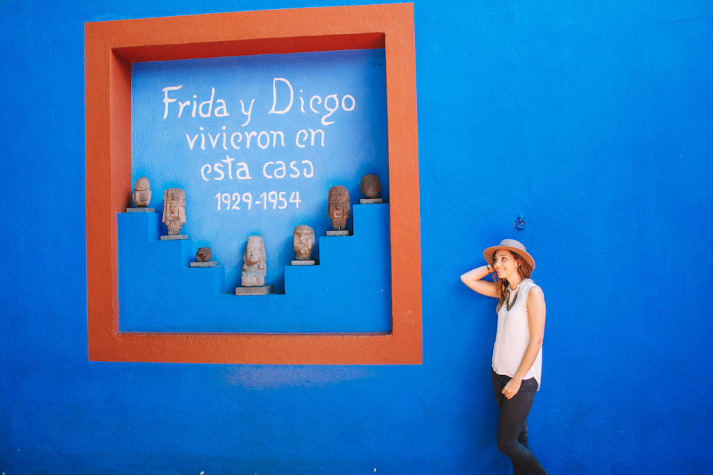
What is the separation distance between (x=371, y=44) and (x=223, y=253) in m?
2.12

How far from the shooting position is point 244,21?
9.82 ft

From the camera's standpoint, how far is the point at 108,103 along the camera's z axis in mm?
3088

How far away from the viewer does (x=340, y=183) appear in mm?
3270

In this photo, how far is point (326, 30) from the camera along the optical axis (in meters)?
2.95

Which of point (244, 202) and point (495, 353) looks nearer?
point (495, 353)

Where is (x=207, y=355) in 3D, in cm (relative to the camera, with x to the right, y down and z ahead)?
(-114, 90, 297)

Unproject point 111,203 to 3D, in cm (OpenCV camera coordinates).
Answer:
(-194, -27, 307)

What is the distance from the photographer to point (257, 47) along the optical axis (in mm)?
3148

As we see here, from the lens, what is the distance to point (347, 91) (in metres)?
3.24

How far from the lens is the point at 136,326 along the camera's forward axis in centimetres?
311

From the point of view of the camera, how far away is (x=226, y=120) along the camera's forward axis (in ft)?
10.9

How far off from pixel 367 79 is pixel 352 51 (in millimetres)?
271

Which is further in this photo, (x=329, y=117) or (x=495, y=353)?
(x=329, y=117)

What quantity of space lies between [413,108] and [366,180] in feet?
2.13

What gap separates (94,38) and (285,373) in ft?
10.1

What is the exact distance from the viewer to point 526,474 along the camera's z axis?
2506 millimetres

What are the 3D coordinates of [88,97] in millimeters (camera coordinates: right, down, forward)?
(-2147, -1123, 3100)

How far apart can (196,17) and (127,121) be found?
1051 mm

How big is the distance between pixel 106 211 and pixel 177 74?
132 centimetres
